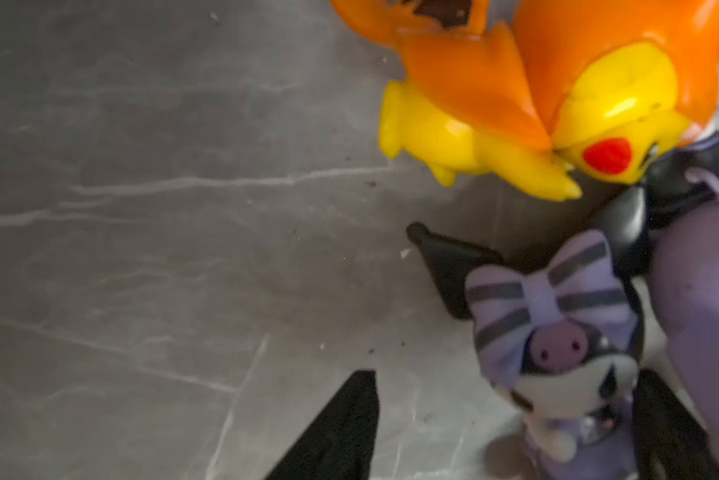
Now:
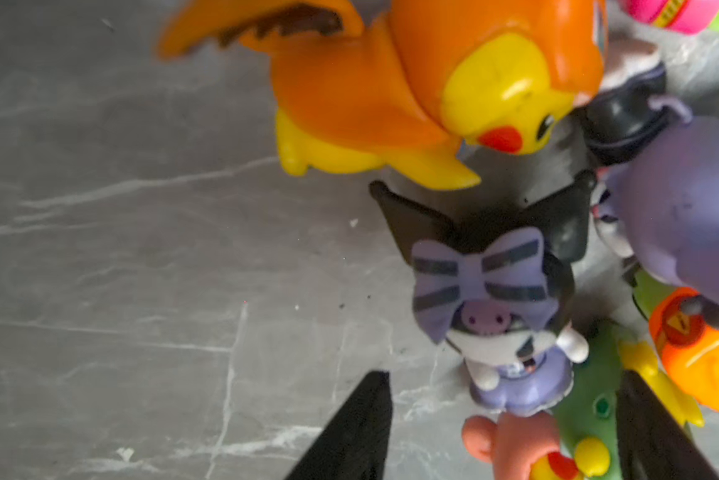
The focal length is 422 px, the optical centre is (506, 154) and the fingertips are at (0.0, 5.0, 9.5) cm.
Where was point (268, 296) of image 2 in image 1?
[294, 328]
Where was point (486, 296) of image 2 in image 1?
[559, 317]
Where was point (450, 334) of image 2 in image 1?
[516, 377]
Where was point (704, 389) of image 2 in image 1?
out of view
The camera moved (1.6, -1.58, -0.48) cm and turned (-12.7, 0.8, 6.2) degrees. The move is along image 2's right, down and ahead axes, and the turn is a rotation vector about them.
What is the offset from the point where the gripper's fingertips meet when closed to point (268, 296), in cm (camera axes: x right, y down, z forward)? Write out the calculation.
Same point in image 1: (294, 328)
Lens distortion: small
Corrected for the turn = (294, 328) rotated by (12.7, -0.8, -6.2) degrees = (315, 247)
Disparity in y = 247 - 296 = -49 px
Pixels from centre = 247 - 154 = 93 px
Depth = (focal length * move down - pixels from centre * move ahead) / disparity = (422 * (-1.58) - 93 * (-0.48)) / (-49) = (-666.76 - (-44.64)) / (-49) = -622.12 / (-49) = 12.7 cm
Right of the camera ~ -7.1 cm
Down from the camera ~ 4.0 cm
From the fingertips = (right, down, depth) - fingertips = (-7.1, 4.0, 12.7) - (0.0, 5.0, 9.5) = (-7.1, -1.0, 3.2) cm
Would the fingertips close on that exact spot? no
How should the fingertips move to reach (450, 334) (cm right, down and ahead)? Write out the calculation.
Same point in image 1: (516, 377)
Lens distortion: small
Corrected for the turn = (516, 377) rotated by (12.7, -0.8, -6.2) degrees = (527, 267)
Disparity in x = 527 - 450 = 77 px
Pixels from centre = 527 - 506 = 21 px
Depth = (focal length * move right - pixels from centre * move ahead) / disparity = (422 * 1.6 - 21 * (-0.48)) / 77 = (675.2 - (-10.08)) / 77 = 685.28 / 77 = 8.9 cm
Right of the camera ~ -1.2 cm
Down from the camera ~ 3.6 cm
From the fingertips = (right, down, depth) - fingertips = (-1.2, 3.6, 8.9) - (0.0, 5.0, 9.5) = (-1.2, -1.4, -0.6) cm
Would the fingertips close on that exact spot? maybe
